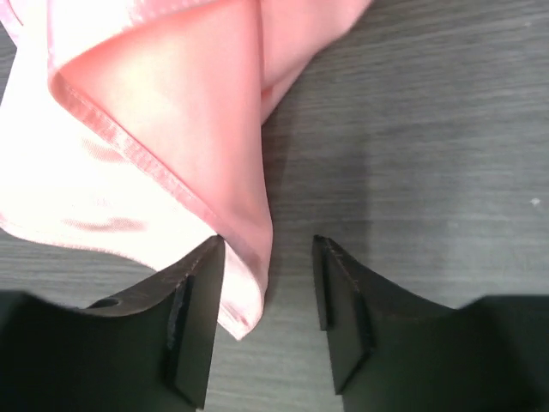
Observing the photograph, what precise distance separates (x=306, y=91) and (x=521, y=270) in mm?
113

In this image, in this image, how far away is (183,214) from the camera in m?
0.156

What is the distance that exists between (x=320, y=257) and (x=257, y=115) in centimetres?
6.2

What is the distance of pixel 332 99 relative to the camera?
14.2 cm

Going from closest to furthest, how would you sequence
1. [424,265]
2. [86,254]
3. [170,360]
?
[170,360]
[424,265]
[86,254]

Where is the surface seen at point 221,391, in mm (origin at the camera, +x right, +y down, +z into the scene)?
(-29, 100, 178)

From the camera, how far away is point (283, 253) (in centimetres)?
15.8

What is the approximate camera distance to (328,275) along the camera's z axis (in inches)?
4.77

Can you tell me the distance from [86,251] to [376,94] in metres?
0.175

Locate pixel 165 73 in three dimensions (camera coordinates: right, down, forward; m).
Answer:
(-0.038, -0.046, 0.115)

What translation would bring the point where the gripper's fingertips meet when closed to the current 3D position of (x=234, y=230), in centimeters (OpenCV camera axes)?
(-1.4, -0.8, -1.5)

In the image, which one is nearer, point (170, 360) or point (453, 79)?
point (170, 360)

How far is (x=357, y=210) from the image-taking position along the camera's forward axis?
0.478ft

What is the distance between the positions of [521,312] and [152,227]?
0.154 m

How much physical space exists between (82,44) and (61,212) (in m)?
0.096

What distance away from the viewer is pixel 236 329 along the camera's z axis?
16.6 cm

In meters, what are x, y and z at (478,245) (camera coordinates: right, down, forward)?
(0.081, 0.016, 0.134)

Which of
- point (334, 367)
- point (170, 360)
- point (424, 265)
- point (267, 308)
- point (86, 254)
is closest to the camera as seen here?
point (170, 360)

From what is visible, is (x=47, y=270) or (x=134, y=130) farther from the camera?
(x=47, y=270)

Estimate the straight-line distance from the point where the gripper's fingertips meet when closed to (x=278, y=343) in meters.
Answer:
0.053

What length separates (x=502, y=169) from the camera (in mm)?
128

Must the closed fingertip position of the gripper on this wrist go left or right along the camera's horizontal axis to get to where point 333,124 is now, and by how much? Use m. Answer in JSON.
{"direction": "right", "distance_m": 0.027}

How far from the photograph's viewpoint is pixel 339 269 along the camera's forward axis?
105mm

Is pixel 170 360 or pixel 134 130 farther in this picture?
pixel 134 130

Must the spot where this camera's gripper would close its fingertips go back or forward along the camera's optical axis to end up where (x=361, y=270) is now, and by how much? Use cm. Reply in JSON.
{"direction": "back", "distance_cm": 4.7}

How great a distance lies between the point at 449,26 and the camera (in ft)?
0.414
